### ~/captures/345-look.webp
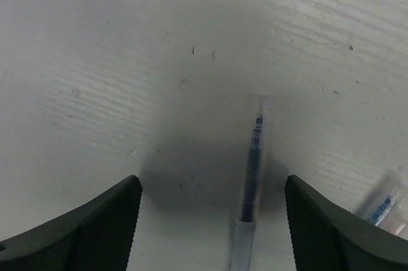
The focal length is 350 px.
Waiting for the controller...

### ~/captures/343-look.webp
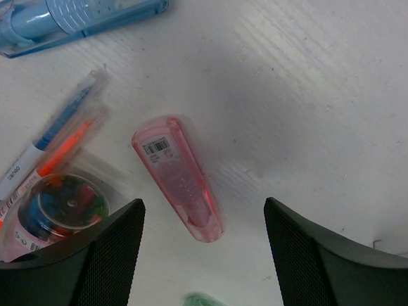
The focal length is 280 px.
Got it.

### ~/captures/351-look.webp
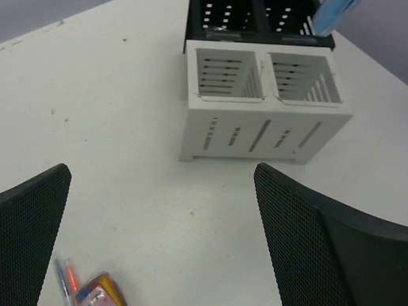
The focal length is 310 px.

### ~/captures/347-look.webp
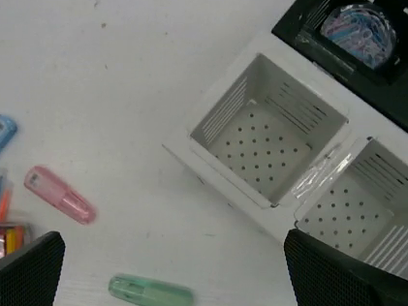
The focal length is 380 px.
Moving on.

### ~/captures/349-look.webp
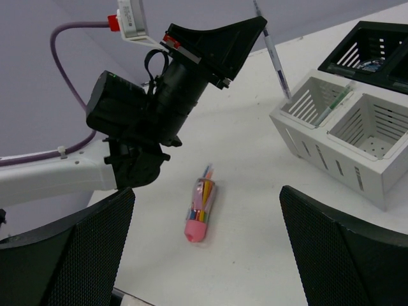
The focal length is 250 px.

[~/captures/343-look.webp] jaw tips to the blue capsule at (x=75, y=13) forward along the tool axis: 37 mm
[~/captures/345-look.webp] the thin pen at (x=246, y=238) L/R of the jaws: right
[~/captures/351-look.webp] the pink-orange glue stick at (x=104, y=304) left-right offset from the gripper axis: 64 mm to the left
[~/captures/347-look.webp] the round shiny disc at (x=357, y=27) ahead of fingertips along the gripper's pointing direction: 211 mm
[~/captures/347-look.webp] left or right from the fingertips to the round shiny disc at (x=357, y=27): right
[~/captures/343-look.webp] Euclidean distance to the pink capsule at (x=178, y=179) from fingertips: 16 mm
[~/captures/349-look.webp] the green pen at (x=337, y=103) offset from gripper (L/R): 191 mm to the right
